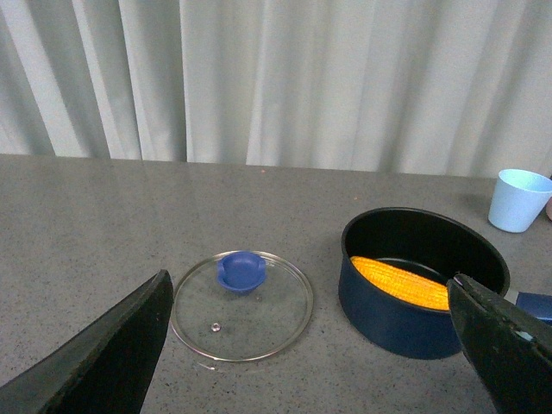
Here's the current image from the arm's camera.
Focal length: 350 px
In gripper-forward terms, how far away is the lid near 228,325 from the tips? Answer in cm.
18.8 centimeters
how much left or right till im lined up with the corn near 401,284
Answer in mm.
Right: 128 millimeters
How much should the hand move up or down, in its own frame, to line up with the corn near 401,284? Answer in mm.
Down: 184 millimeters
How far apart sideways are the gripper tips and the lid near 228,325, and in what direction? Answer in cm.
Left: 6.0 centimeters
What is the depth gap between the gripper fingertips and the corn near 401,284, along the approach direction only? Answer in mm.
205 millimeters
